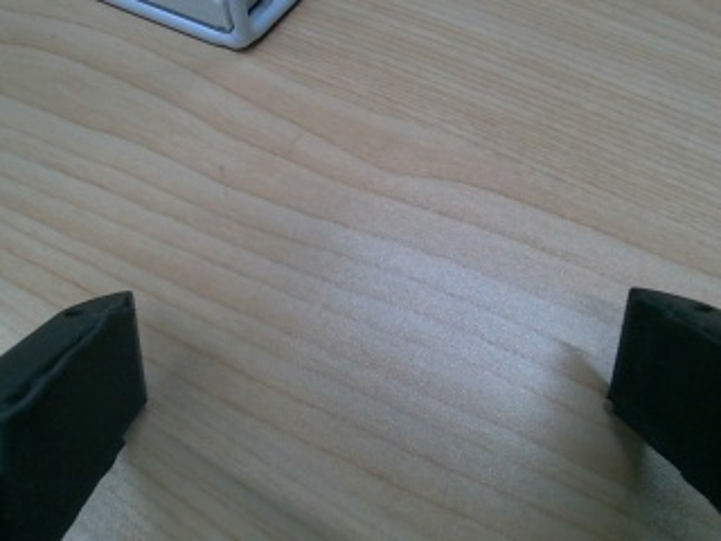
Q: the surface at (490, 222) further from lens than the surface at (422, 37)
Yes or no?
A: No
Q: Depth estimate for the surface at (456, 213), please. Measure in millimeters. Roughly is fine.
A: 134
Q: What's the distance to the surface at (544, 181) from the camera position in millimeters? Roughly is fine.
A: 139
Q: What's the range from the camera to the surface at (237, 210) in millimeters? Roughly is fine.
A: 132
